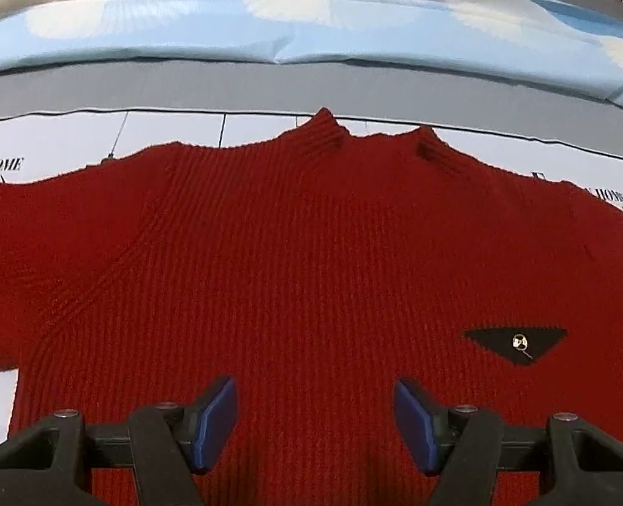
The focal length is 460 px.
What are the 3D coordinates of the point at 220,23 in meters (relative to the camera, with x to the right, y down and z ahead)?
(-0.110, -0.279, 0.498)

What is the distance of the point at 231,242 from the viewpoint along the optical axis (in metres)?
0.31

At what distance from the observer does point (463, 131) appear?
1.460 ft

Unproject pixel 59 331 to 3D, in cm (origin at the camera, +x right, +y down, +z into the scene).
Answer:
(-16.3, 4.9, 26.0)

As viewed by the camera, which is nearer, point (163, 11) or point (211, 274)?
point (211, 274)

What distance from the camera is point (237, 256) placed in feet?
1.01

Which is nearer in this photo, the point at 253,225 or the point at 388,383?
the point at 388,383

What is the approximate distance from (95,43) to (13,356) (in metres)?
0.39

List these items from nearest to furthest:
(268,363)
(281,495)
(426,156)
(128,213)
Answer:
(281,495) → (268,363) → (128,213) → (426,156)

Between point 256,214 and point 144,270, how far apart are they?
90mm

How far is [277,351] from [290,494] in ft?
0.28

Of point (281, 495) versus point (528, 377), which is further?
point (528, 377)

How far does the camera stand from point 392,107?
45.4 cm

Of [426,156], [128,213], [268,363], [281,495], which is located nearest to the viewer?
[281,495]

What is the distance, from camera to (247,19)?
508 millimetres

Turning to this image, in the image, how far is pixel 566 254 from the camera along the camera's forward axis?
1.124 feet

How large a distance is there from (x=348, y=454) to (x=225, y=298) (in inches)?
4.89

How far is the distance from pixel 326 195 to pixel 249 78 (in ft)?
0.65

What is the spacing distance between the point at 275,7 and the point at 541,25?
421 millimetres

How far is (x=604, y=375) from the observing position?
0.28 m

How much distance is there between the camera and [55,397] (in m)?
0.23

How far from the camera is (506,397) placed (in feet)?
0.88

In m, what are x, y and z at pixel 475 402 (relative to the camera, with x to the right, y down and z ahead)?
(0.104, 0.093, 0.265)
